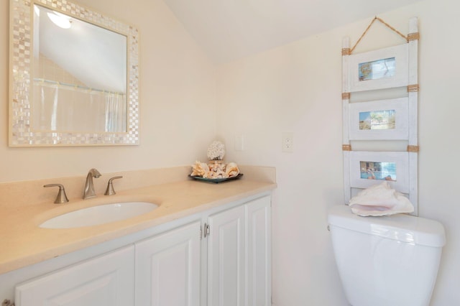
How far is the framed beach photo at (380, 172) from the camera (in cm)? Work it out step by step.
Edges: (349, 172), (408, 172)
Physical size ~ 29.8 cm
Size in the image = 408 - 349 = 59 px
Focal length ~ 220 px
Distance = focal length * physical size / size in the image = 220 * 29.8 / 59 = 111.1 cm
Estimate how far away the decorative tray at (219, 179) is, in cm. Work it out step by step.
Edges: (189, 177), (243, 175)
Physical size ~ 37.0 cm
Size in the image = sqrt((243 - 189)**2 + (177 - 175)**2) = 54 px
Distance = focal length * physical size / size in the image = 220 * 37.0 / 54 = 150.7 cm
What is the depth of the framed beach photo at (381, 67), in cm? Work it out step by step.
Edges: (347, 72), (408, 64)
Physical size ~ 30.7 cm
Size in the image = sqrt((408 - 347)**2 + (72 - 64)**2) = 62 px
Distance = focal length * physical size / size in the image = 220 * 30.7 / 62 = 108.9 cm
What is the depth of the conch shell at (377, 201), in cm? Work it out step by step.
Edges: (348, 204), (409, 199)
Physical size ~ 26.7 cm
Size in the image = sqrt((409 - 348)**2 + (204 - 199)**2) = 61 px
Distance = focal length * physical size / size in the image = 220 * 26.7 / 61 = 96.3 cm
